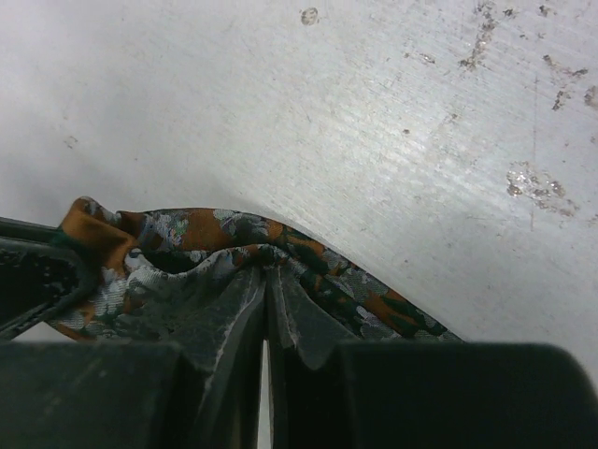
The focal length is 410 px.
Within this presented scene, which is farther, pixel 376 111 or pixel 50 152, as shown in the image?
pixel 50 152

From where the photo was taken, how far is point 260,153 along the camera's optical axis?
16.0 cm

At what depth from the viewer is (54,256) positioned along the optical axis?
0.342ft

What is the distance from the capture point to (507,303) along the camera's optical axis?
0.434 feet

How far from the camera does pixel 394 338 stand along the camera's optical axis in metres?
0.136

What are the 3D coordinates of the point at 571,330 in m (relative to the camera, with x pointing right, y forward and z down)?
(0.082, 0.127, 0.032)

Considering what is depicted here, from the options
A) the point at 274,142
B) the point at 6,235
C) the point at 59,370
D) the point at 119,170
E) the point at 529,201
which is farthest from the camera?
the point at 119,170

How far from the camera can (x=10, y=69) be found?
20.6cm

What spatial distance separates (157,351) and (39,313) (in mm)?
90

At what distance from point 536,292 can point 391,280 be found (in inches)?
1.72

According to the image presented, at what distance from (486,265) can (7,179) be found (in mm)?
230

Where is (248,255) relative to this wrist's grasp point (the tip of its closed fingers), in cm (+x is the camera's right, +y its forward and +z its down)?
(-0.5, -0.9, -0.7)

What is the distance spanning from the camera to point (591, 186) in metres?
0.126

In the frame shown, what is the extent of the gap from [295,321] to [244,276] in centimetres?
4.0

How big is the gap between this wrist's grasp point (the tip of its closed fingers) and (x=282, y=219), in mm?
22

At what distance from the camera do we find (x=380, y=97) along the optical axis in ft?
0.478

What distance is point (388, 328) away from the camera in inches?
5.43

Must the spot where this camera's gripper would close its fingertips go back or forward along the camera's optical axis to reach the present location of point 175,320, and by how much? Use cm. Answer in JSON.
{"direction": "back", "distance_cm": 2.8}

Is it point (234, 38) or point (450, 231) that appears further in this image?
point (234, 38)

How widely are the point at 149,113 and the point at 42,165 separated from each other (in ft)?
0.230

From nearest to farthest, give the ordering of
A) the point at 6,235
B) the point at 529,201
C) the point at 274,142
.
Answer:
the point at 6,235 → the point at 529,201 → the point at 274,142

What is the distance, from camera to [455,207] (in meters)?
0.138

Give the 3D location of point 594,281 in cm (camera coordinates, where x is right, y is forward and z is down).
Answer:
(8.8, 12.5, 1.7)

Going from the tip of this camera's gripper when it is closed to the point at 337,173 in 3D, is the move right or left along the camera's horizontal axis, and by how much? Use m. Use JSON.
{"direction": "right", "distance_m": 0.026}

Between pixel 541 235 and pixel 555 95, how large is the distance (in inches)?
1.70

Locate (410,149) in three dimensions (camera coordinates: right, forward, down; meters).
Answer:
(0.038, 0.142, -0.026)

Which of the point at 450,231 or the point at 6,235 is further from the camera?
the point at 450,231
